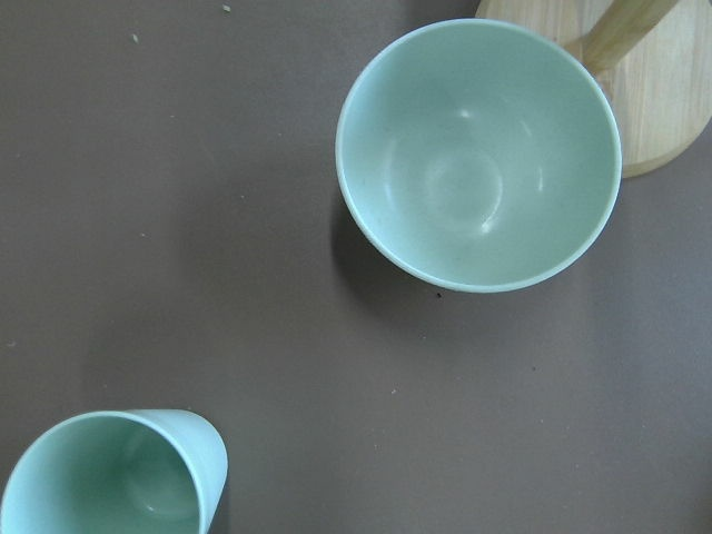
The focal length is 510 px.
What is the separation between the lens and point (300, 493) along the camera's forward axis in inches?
10.74

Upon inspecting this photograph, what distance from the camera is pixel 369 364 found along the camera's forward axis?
28.3 centimetres

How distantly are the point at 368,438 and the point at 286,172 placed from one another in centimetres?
15.6

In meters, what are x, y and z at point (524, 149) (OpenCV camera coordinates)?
(0.091, -0.063, 0.282)

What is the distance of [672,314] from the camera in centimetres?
29.0

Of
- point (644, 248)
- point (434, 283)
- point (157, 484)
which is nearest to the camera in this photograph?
point (434, 283)

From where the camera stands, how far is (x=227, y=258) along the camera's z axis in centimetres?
29.0

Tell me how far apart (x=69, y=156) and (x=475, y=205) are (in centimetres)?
23.4

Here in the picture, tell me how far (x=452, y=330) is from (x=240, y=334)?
0.384ft

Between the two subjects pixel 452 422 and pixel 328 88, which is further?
pixel 328 88

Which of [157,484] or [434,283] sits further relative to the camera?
[157,484]

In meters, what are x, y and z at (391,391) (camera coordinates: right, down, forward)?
(0.018, 0.069, 0.281)

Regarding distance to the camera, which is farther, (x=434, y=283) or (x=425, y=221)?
(x=425, y=221)

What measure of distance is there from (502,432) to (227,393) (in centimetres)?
15.1

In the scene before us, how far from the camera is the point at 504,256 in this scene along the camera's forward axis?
0.871 feet

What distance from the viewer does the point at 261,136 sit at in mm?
300

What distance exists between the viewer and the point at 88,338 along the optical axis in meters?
0.282

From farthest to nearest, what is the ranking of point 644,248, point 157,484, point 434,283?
point 644,248, point 157,484, point 434,283

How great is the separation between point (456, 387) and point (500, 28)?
7.34 inches

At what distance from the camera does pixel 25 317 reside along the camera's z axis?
28.3 centimetres

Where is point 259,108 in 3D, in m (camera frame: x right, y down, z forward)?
(-0.057, -0.092, 0.302)

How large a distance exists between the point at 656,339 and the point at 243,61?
0.942 feet

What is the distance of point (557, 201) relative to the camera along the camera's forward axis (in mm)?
265
